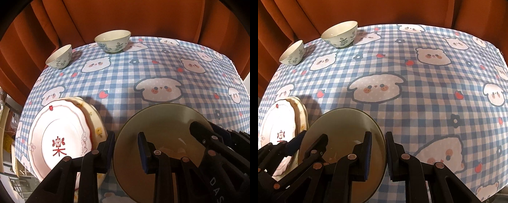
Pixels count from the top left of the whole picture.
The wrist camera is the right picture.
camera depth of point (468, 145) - 15.4cm
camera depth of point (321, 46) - 37.5cm
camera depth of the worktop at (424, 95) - 21.4cm
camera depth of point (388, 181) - 14.5cm
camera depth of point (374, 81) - 24.3cm
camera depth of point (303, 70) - 30.7cm
